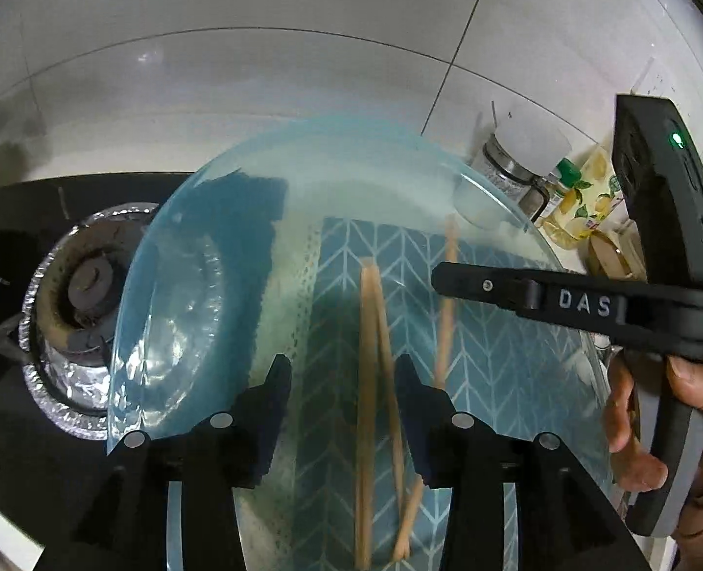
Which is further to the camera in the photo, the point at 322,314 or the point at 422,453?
the point at 322,314

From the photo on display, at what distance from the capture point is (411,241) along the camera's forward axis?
0.968 feet

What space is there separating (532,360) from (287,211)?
0.287 metres

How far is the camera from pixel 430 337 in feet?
0.820

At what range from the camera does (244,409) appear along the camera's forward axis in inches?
3.28

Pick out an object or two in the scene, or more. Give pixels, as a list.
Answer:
- large clear blue glass bowl [226,268]
- foil liner [72,385]

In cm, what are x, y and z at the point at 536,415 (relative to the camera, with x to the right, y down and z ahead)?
(17.8, 12.4, 23.0)

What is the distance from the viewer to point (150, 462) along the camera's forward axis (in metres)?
0.057

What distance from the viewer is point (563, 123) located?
0.292 meters

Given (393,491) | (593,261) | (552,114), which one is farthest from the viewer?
(593,261)

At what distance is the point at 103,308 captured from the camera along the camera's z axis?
0.165m

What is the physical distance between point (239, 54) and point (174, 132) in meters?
0.139

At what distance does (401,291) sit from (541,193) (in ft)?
0.682

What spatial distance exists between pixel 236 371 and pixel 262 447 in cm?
13.2

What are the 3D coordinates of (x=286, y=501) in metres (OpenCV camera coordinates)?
(-0.042, 0.141, 0.157)

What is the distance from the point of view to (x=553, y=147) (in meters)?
0.246

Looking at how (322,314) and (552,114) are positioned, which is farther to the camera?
(552,114)

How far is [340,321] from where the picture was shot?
23.5 centimetres
